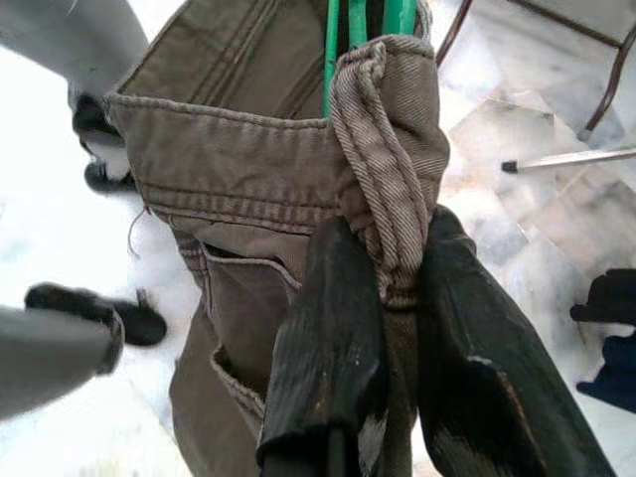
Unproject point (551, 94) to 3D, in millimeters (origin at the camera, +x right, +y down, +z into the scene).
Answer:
(610, -364, 1043)

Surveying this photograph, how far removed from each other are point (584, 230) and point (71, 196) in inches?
45.16

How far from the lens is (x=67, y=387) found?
0.338 m

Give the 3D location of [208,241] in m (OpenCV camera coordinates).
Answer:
(-0.035, 0.003, 0.128)

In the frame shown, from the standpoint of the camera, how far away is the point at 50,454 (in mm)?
629

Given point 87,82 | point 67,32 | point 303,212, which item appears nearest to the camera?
point 303,212

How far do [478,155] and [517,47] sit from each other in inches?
13.65

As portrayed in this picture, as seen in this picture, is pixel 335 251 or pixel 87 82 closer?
pixel 335 251

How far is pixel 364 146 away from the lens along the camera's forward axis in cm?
7.3

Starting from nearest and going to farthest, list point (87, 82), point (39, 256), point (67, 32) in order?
point (67, 32)
point (87, 82)
point (39, 256)

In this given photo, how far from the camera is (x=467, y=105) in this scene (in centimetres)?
96.7

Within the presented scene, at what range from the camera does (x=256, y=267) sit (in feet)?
0.403

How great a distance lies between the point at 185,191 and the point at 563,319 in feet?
3.367

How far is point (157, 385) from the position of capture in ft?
2.243

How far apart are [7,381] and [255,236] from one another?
10.60 inches

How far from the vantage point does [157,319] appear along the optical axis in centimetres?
69.9

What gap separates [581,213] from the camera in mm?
1000

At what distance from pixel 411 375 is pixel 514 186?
1.008 m

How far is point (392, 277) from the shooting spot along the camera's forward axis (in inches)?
2.79

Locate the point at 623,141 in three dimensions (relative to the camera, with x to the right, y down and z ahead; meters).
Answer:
(0.830, -0.251, 1.084)

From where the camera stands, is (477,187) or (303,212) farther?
(477,187)

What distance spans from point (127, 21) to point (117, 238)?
1.629 feet

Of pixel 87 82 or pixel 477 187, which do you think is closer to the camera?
pixel 87 82
